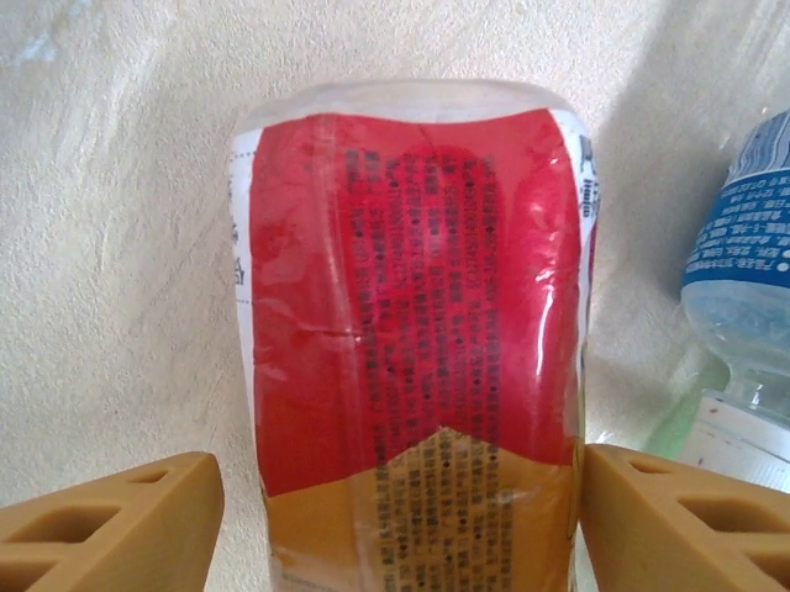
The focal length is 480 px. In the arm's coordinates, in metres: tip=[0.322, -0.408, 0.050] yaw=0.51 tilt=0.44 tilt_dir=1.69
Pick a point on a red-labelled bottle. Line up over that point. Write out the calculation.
Red-labelled bottle: at (407, 308)
Going straight down, the gripper lands at: (394, 468)
Error right in the image ~ -0.003 m
Error up in the image ~ 0.034 m
Image right, in the arm's axes = (cos(yaw), sin(yaw)) = (cos(0.51), sin(0.51)) = (0.873, 0.488)
Image up, in the arm's axes = (-sin(yaw), cos(yaw)) = (-0.488, 0.873)
Move = error right * image right + error up * image up = -0.003 * (0.873, 0.488) + 0.034 * (-0.488, 0.873) = (-0.019, 0.028) m
Target = tip + move = (0.322, -0.408) + (-0.019, 0.028) = (0.303, -0.380) m
Distance to move = sqrt((-0.019)**2 + 0.028**2) = 0.034 m
Lined up before the move (within 0.02 m)? 0.034 >= 0.02, so no
